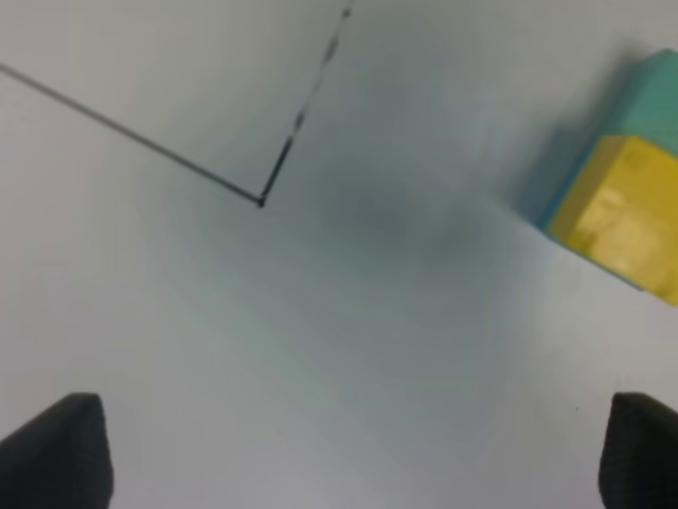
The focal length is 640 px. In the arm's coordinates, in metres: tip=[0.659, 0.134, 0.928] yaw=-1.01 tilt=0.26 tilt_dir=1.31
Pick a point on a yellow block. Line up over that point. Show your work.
Yellow block: pixel (616, 217)
Spot straight below the gripper: (420, 243)
Error right in the image ≈ 0.067 m
Error up in the image ≈ 0.023 m
Image right, in the arm's axes = (cos(yaw), sin(yaw)) = (cos(-1.01), sin(-1.01)) = (0.532, -0.847)
Image up, in the arm's axes = (-sin(yaw), cos(yaw)) = (0.847, 0.532)
Move = error right * image right + error up * image up = 0.067 * (0.532, -0.847) + 0.023 * (0.847, 0.532) = (0.055, -0.045) m
Target = tip + move = (0.659, 0.134) + (0.055, -0.045) = (0.714, 0.089) m
Distance to move = sqrt(0.055^2 + (-0.045)^2) = 0.071 m
Lined up to begin with (within 0.02 m)? 0.071 >= 0.02, so no
